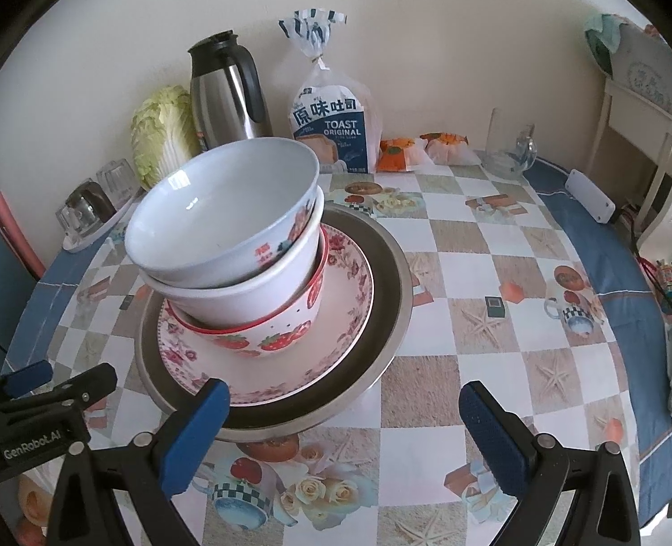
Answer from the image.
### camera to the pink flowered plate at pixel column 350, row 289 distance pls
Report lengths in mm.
approx. 219 mm

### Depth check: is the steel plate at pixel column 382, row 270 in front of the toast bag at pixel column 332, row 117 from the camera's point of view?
yep

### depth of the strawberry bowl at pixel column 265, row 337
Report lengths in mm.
approx. 151 mm

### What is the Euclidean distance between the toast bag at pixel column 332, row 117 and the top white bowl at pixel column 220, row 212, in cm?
approx. 27.7 cm

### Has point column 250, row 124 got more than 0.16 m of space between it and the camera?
yep

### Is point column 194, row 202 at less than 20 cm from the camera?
yep

